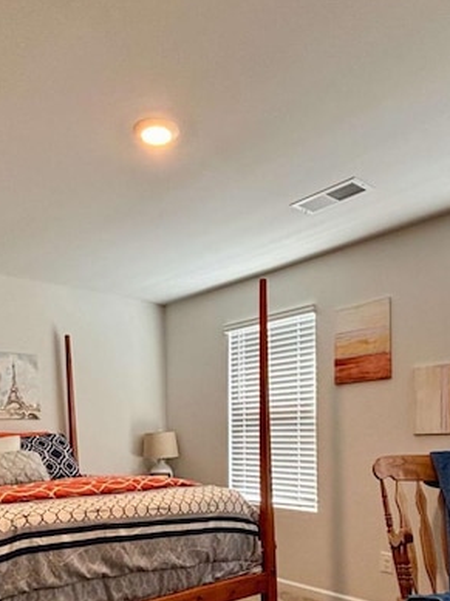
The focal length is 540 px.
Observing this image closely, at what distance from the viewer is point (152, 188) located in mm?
2968

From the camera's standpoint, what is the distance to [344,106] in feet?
7.85

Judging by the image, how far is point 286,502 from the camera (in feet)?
12.3

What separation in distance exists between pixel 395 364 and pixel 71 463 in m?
2.33

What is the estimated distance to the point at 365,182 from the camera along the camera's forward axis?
300 centimetres

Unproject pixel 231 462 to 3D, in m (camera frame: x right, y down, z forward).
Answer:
(0.05, 1.35, 4.29)

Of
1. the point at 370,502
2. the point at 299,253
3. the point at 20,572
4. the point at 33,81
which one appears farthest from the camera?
the point at 299,253

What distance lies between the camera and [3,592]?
1.64 meters

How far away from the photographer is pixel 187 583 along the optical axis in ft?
7.25

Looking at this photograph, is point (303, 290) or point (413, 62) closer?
point (413, 62)

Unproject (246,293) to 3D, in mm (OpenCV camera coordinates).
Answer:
(161, 3, 4440)

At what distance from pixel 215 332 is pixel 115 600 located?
113 inches

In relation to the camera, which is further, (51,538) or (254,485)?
(254,485)

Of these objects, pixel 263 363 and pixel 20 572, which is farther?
pixel 263 363

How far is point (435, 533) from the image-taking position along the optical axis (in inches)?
115

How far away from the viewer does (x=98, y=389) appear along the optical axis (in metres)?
4.50

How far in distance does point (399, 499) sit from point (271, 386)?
1342mm

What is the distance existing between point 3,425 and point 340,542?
2590 millimetres

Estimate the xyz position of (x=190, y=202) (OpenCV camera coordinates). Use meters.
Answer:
(-0.19, -0.47, 3.14)

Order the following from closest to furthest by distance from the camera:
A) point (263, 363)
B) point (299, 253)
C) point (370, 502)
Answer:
point (263, 363) → point (370, 502) → point (299, 253)

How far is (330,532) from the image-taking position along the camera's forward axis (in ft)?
11.2

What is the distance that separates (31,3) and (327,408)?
2742 mm

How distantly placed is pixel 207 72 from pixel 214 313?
268 cm
